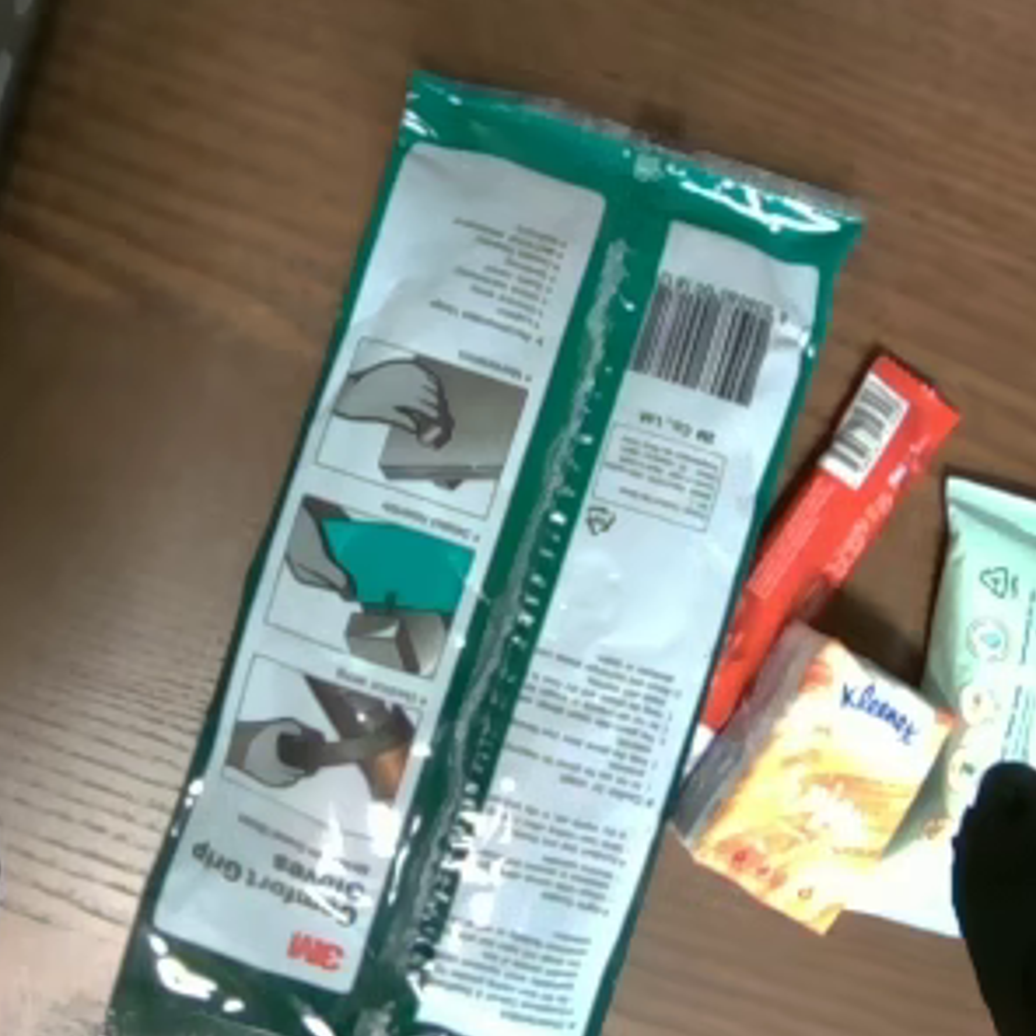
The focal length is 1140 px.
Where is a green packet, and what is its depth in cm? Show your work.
Position in the image: (582, 320)
Edges: (259, 549), (698, 693)
Apparent span = sqrt((698 - 259)^2 + (693 - 549)^2) = 462 px
Real span: about 13.1 cm
Depth = focal length * real span / apparent span = 1140 * 13.1 / 462 = 32.3 cm
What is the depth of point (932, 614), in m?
0.353
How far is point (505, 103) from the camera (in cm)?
33.4
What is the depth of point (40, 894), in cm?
33.1
